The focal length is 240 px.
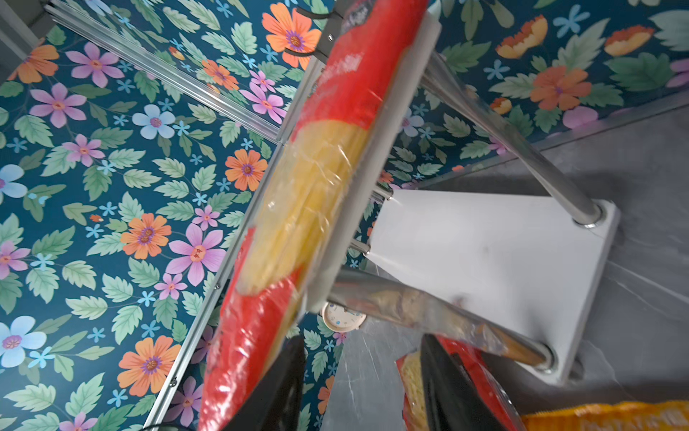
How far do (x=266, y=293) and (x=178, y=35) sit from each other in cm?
65.5

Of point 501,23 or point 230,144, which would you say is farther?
point 230,144

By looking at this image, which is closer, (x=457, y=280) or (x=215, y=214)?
(x=457, y=280)

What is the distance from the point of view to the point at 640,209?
292 mm

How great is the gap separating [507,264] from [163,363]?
77.5 centimetres

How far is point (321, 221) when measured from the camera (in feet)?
0.426

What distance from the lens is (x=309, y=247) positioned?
0.421 ft

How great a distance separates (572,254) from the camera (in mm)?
276

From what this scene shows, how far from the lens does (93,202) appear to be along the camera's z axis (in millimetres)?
560

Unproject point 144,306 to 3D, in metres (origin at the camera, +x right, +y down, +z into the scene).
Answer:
(-0.522, 0.221, 0.579)

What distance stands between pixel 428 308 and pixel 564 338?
7.07 inches

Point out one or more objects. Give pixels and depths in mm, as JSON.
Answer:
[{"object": "outermost red pack", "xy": [305, 208], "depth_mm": 131}]

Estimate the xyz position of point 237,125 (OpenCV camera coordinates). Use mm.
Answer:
(-371, -235, 726)

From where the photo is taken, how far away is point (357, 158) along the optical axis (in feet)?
0.440

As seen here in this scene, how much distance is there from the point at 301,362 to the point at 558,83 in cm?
47.9

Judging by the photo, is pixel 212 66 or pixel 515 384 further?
pixel 212 66

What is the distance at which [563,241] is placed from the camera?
28.9 centimetres

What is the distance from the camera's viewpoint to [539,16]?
11.88 inches
